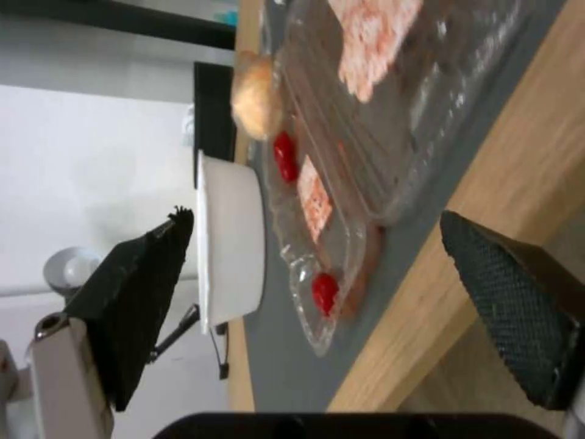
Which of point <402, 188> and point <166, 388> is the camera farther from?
point <166, 388>

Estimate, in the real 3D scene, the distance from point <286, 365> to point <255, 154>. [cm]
27.1 cm

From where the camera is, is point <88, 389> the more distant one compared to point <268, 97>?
no

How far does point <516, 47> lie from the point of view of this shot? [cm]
12.2 cm

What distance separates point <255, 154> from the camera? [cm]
51.6 cm

